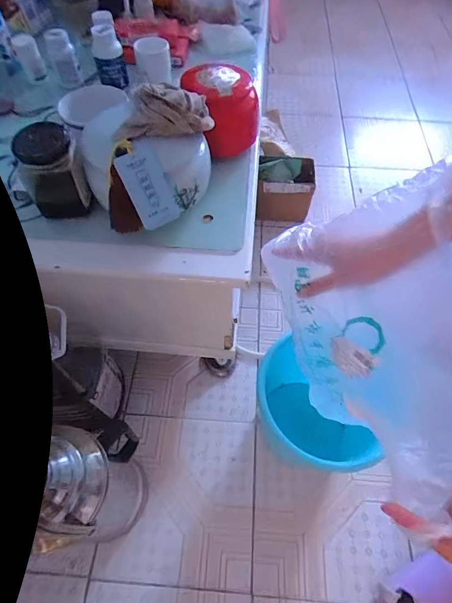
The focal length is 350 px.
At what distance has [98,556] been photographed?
649mm

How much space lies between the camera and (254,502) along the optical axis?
708mm

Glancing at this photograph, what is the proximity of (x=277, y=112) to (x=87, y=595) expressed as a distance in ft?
4.445

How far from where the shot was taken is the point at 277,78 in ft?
4.454

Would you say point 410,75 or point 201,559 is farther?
point 410,75

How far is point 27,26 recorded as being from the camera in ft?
2.313

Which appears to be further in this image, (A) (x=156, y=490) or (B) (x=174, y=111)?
(A) (x=156, y=490)

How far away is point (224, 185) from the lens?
0.557 metres

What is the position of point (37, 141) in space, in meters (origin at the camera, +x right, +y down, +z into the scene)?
(-0.234, -0.199, 0.440)

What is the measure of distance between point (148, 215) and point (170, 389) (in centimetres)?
48.5

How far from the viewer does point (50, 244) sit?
0.510m

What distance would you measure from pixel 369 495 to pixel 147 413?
48.8 centimetres

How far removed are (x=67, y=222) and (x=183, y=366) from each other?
0.443 m

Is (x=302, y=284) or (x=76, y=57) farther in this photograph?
(x=76, y=57)

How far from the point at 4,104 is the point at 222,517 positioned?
33.85 inches

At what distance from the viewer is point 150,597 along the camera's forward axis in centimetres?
62.6

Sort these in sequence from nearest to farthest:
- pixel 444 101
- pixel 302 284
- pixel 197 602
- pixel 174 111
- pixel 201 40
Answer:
pixel 174 111 → pixel 302 284 → pixel 197 602 → pixel 201 40 → pixel 444 101

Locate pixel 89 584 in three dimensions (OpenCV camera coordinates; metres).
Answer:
(-0.242, 0.501, 0.630)

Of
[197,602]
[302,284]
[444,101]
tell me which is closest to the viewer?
[302,284]

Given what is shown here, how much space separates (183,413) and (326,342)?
433mm

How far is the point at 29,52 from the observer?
0.650m

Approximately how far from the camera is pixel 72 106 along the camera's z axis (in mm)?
556

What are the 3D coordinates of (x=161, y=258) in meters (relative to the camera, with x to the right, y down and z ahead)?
(-0.092, -0.061, 0.502)
